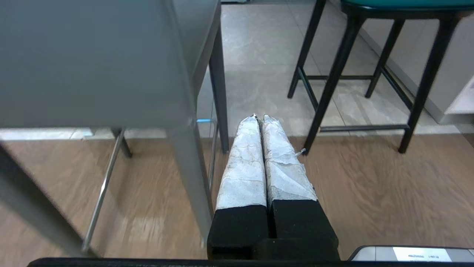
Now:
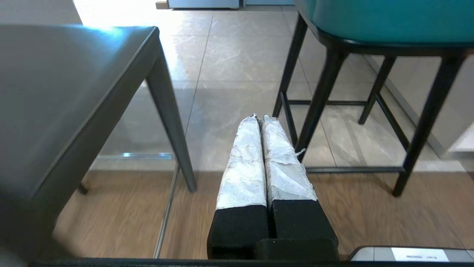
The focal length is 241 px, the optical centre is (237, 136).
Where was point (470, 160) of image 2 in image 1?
[464, 124]
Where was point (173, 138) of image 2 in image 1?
[218, 96]
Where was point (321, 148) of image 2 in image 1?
[334, 118]
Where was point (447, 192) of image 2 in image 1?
[445, 149]
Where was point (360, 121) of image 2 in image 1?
[366, 95]
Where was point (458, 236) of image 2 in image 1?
[455, 181]
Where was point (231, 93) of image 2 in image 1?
[249, 75]
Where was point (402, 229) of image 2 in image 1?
[408, 178]
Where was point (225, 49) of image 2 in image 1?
[238, 38]
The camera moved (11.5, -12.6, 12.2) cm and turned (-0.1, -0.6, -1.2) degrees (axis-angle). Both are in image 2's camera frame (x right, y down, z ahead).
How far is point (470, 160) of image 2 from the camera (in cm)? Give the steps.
Same point in image 1: (464, 124)
Lens distortion: small
Without the rotation = (464, 124) rotated by (0.1, 0.6, 1.2) degrees = (469, 128)
Parallax in y = 128 - 160 = -32 px
Pixels from centre = 128 - 136 = -8 px
Depth = (focal length · move down - pixels from centre · move ahead) / parallax = (241 · (-12.6) - (-8) · 12.2) / (-32) = (-3036.6 - (-97.6)) / (-32) = -2939 / (-32) = 91.8 cm
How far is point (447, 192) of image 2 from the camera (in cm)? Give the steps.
Same point in image 1: (445, 149)
Lens distortion: small
Without the rotation = (445, 149) rotated by (0.1, 0.6, 1.2) degrees = (449, 153)
Parallax in y = 153 - 192 = -39 px
Pixels from centre = 153 - 136 = 17 px
Depth = (focal length · move down - pixels from centre · move ahead) / parallax = (241 · (-12.6) - 17 · 12.2) / (-39) = (-3036.6 - 207.4) / (-39) = -3244 / (-39) = 83.2 cm
